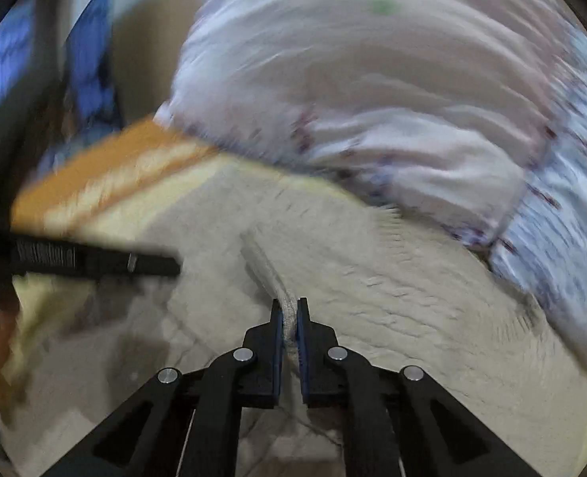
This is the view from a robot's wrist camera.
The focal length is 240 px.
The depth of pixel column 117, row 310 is 12 centimeters.
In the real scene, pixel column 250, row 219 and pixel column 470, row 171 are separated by 20 centimeters, point to point.
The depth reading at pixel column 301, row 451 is 8 centimeters.
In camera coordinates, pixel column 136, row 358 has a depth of 10 centimeters.
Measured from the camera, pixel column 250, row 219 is 19 centimeters away.
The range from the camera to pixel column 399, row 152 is 21 centimeters.
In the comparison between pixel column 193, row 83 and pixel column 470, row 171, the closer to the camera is pixel column 470, row 171.
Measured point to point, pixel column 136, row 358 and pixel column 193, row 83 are 35 centimeters apart.
